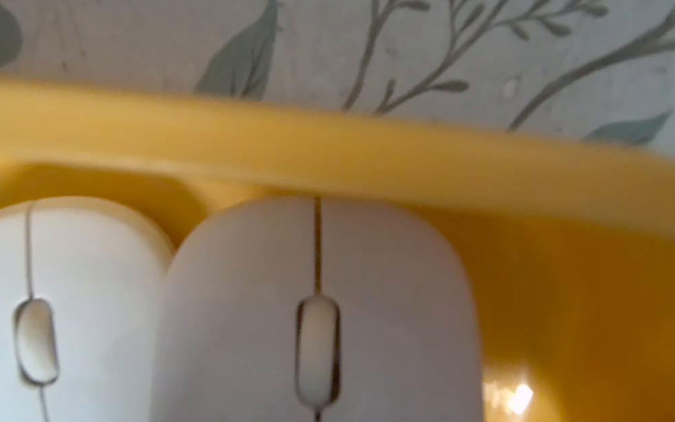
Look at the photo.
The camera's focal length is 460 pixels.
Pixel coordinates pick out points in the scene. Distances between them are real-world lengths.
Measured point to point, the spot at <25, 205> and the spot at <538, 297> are 11.2cm apart.
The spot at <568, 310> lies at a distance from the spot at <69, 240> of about 10.7cm.
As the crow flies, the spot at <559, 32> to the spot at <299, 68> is 5.4cm.
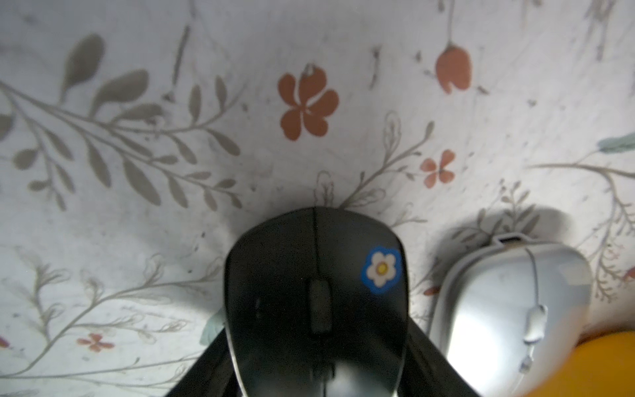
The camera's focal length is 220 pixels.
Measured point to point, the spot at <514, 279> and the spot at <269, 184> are 8.7cm apart.
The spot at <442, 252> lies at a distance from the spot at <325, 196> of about 5.4cm.
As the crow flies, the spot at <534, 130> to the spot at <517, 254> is 3.9cm.
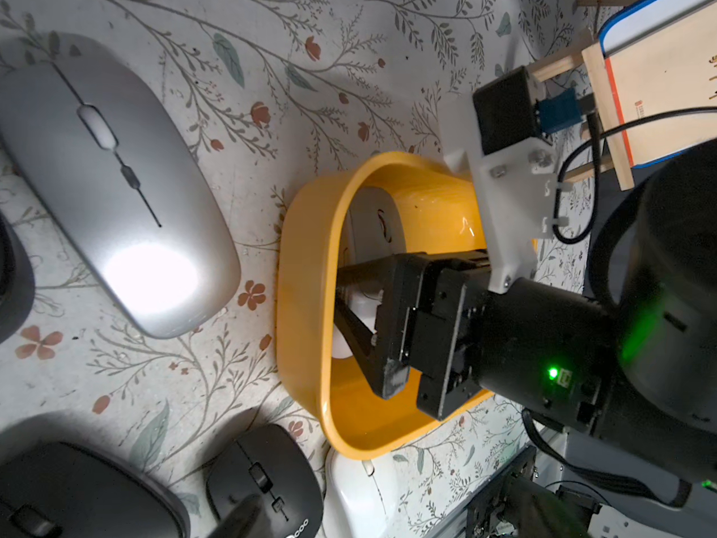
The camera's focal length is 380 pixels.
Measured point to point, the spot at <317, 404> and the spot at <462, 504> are 35.7cm apart.
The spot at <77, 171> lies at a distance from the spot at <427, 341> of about 14.3cm.
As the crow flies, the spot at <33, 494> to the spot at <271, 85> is 20.2cm.
